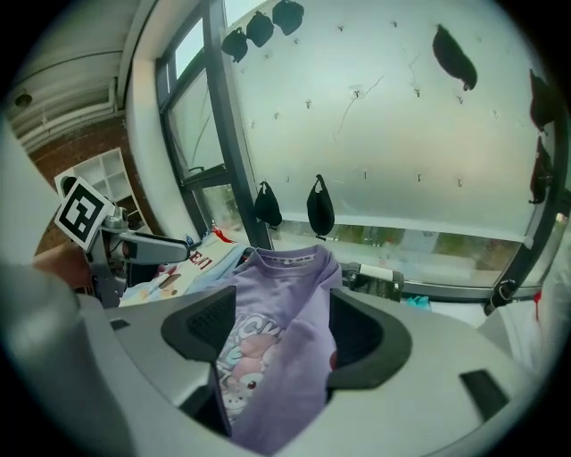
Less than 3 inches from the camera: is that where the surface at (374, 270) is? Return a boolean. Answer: False
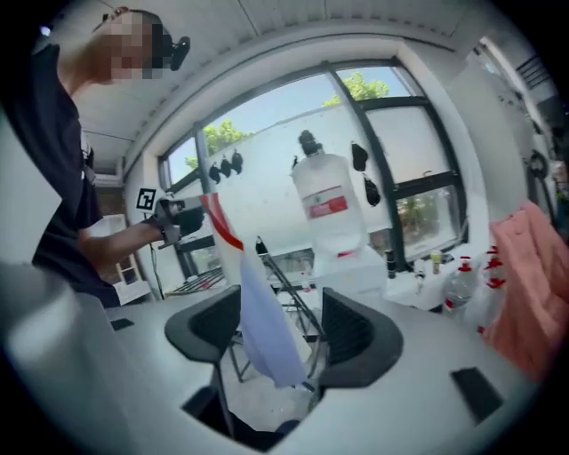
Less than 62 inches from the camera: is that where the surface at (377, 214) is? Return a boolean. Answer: True
